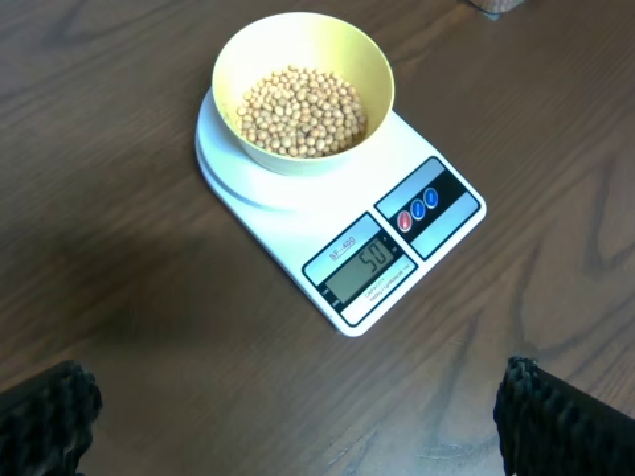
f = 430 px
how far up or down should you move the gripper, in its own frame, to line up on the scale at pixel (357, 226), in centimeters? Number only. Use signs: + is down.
5.7
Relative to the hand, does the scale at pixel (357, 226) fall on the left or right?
right
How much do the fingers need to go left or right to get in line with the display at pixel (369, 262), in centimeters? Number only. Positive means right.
4.9
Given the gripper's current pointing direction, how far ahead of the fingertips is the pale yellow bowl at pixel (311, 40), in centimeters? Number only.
27.3
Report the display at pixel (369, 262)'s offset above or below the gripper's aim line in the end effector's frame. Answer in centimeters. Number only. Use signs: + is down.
7.7
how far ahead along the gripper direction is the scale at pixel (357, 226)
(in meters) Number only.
0.212
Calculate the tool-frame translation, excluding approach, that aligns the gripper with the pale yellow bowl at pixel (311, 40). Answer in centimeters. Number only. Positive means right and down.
(0.7, -6.5)
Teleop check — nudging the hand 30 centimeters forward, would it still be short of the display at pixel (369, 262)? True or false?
False.
